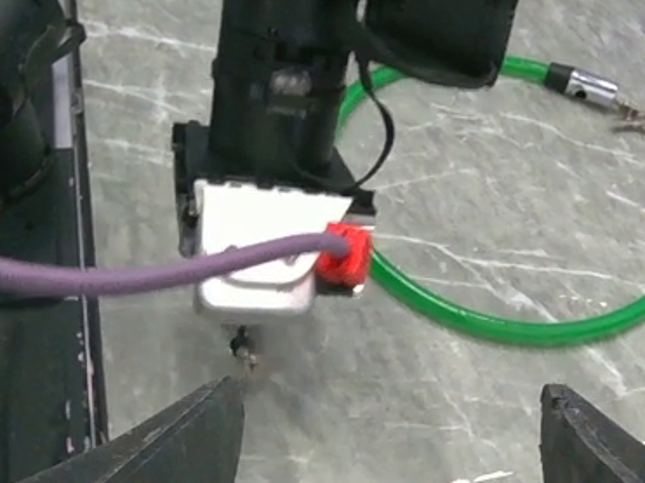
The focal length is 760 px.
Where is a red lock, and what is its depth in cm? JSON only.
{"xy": [350, 258], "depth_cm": 27.0}
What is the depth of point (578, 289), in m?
0.522
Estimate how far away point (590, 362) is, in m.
0.493
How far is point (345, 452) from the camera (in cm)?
42.9
